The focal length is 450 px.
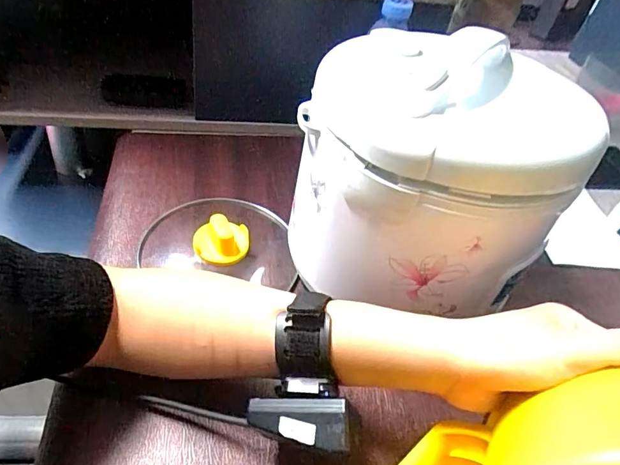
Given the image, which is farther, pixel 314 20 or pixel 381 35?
pixel 314 20

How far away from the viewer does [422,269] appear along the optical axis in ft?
1.070

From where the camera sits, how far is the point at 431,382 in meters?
0.285

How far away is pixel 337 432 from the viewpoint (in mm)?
274

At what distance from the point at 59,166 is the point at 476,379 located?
2.113 feet

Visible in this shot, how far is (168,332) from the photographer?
30.1 cm

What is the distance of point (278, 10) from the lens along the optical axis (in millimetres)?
514

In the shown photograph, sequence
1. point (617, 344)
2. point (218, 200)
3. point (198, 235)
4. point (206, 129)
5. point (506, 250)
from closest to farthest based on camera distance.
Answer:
point (617, 344)
point (506, 250)
point (198, 235)
point (218, 200)
point (206, 129)

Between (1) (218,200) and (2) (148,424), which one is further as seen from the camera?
(1) (218,200)

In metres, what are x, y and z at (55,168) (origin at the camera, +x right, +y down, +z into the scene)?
(-0.393, -0.099, 0.662)

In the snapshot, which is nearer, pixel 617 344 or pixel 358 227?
pixel 617 344

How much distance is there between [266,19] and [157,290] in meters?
0.363

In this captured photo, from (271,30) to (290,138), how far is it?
0.146 meters

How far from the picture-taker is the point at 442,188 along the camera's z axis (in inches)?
11.05

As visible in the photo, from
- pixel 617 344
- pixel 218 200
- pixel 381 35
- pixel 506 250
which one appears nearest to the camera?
pixel 617 344

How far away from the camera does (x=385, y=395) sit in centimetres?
38.3

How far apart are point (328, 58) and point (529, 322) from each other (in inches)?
8.95

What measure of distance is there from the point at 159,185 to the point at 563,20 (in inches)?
39.29

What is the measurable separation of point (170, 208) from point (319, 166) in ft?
0.728

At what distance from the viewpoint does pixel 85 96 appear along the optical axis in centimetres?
60.6

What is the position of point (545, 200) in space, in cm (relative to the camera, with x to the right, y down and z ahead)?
(14.3, -2.0, 29.4)

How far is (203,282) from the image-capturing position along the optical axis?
0.322 m

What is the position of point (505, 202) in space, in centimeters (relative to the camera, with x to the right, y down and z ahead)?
(11.6, -1.8, 28.5)
